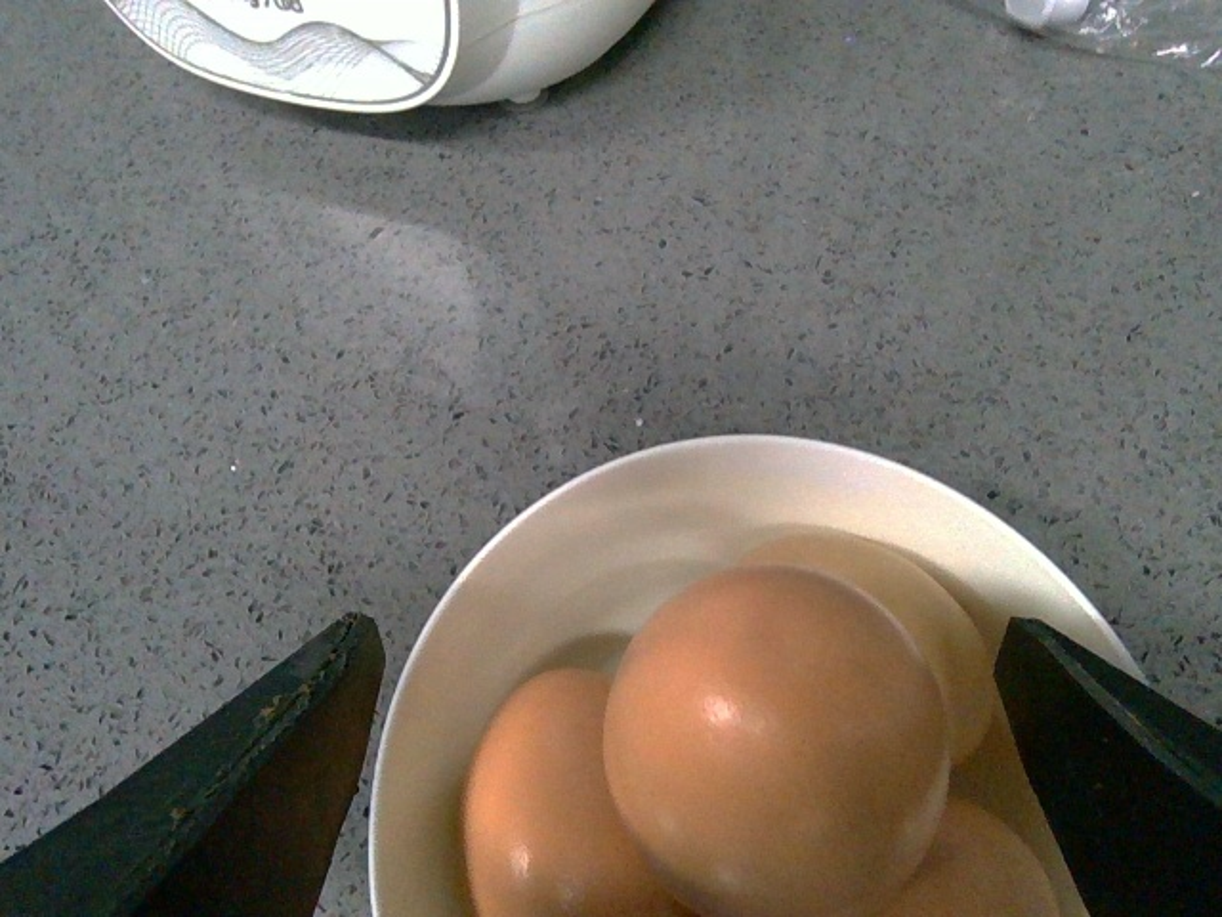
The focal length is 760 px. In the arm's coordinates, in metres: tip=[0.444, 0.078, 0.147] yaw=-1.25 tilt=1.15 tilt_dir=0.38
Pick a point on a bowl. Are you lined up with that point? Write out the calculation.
Bowl: pixel (558, 593)
Going straight down, the gripper lands at: (672, 637)
Error right in the picture ≈ -0.022 m
Error up in the picture ≈ 0.024 m
Picture right, in the arm's axes = (cos(yaw), sin(yaw)) = (cos(-1.25), sin(-1.25)) = (0.315, -0.949)
Picture up, in the arm's axes = (-sin(yaw), cos(yaw)) = (0.949, 0.315)
Move = error right × picture right + error up × picture up = -0.022 × (0.315, -0.949) + 0.024 × (0.949, 0.315) = (0.016, 0.028) m
Target = tip + move = (0.444, 0.078) + (0.016, 0.028) = (0.460, 0.106) m
Length of the move = √(0.016² + 0.028²) = 0.032 m
Lined up (within 0.02 m)? 0.032 ≥ 0.02, so no
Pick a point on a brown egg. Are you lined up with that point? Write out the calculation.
Brown egg: pixel (778, 763)
Going straight down, the gripper lands at: (672, 637)
Error right in the picture ≈ 0.010 m
Error up in the picture ≈ -0.019 m
Picture right, in the arm's axes = (cos(yaw), sin(yaw)) = (cos(-1.25), sin(-1.25)) = (0.315, -0.949)
Picture up, in the arm's axes = (-sin(yaw), cos(yaw)) = (0.949, 0.315)
Move = error right × picture right + error up × picture up = 0.010 × (0.315, -0.949) + (-0.019) × (0.949, 0.315) = (-0.015, -0.015) m
Target = tip + move = (0.444, 0.078) + (-0.015, -0.015) = (0.429, 0.063) m
Length of the move = √((-0.015)² + (-0.015)²) = 0.021 m
Lined up (within 0.02 m)? 0.021 ≥ 0.02, so no
